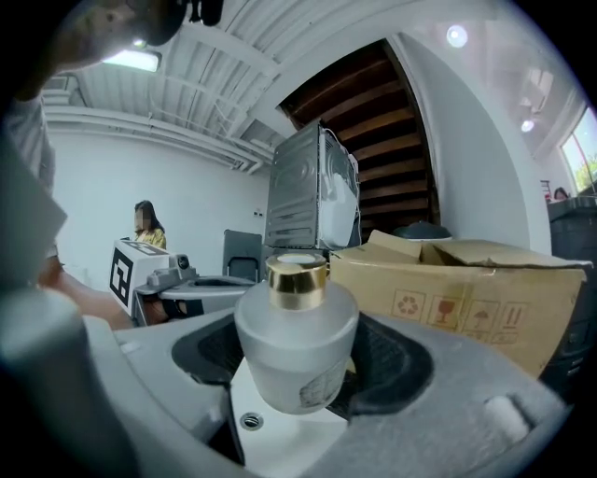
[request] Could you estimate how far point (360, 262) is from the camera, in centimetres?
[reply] Close to 25.3 centimetres.
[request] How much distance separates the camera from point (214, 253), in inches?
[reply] Looks like 79.4 inches.
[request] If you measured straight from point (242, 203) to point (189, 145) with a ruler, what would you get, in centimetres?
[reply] Best guess: 132.8 centimetres.
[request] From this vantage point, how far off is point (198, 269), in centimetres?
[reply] It's about 182.6 centimetres away.
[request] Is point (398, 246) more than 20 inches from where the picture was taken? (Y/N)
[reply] Y.
